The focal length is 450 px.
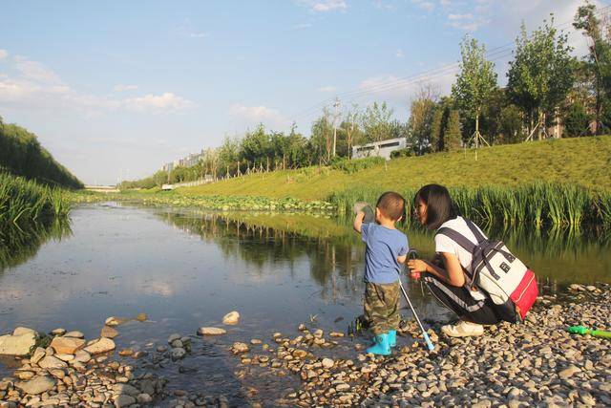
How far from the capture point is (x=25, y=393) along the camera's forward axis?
3.62 meters

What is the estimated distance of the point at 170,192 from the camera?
69.7 m

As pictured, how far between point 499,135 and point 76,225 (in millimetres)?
39093

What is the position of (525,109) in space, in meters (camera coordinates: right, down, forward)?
(18.36, -7.89, 37.69)

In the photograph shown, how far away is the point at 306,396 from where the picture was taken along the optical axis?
3.74 metres

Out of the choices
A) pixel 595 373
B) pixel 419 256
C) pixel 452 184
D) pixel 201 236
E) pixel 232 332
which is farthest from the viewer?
pixel 452 184

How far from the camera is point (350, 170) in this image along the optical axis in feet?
137

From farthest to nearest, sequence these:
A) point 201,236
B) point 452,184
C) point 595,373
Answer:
1. point 452,184
2. point 201,236
3. point 595,373

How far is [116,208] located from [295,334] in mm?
29962

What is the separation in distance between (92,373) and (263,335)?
1850 millimetres

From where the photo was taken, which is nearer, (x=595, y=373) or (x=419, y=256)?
(x=595, y=373)

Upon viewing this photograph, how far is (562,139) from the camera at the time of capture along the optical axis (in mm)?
31031

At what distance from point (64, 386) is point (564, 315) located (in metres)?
5.64

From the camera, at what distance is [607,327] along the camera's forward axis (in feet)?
16.5

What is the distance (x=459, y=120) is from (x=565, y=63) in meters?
9.95

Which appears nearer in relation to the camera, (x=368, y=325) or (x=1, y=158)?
(x=368, y=325)

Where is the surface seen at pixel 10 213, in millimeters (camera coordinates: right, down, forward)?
(-10547, 342, 16172)

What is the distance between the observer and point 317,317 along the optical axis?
5.97 m

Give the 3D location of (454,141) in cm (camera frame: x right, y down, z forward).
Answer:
(1301, -540, 3931)

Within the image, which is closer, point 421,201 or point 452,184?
point 421,201

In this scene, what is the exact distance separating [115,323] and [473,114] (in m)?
33.2

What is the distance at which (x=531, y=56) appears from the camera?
35.0m

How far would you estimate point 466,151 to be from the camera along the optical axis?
118 ft
